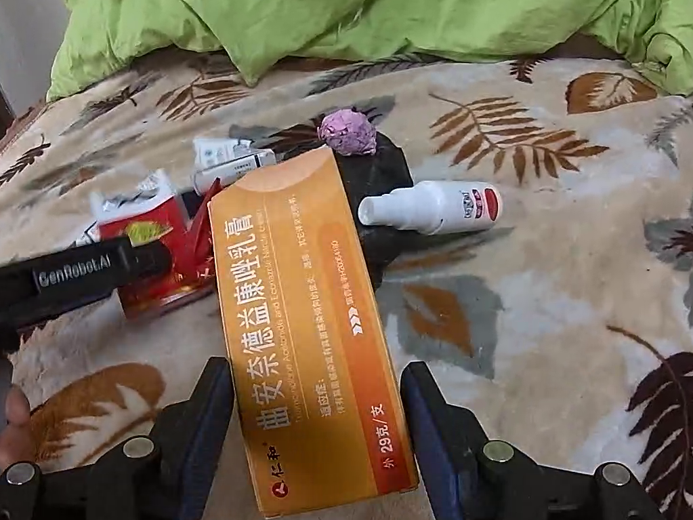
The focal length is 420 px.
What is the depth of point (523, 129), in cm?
31.6
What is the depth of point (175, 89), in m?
0.494
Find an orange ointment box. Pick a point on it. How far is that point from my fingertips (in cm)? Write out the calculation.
Where the fingertips would meet: pixel (318, 373), depth ≈ 12.9 cm
Orange ointment box: pixel (316, 388), depth ≈ 10.7 cm
Ahead = object depth - fingertip depth = 10.7 - 12.9 = -2.2 cm
Right of the fingertips ≈ -0.1 cm
Down from the fingertips ≈ -0.2 cm
Distance = sqrt(ahead^2 + right^2 + down^2) = sqrt((-2.2)^2 + (-0.1)^2 + (-0.2)^2) = 2.2 cm
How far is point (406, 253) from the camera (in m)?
0.243
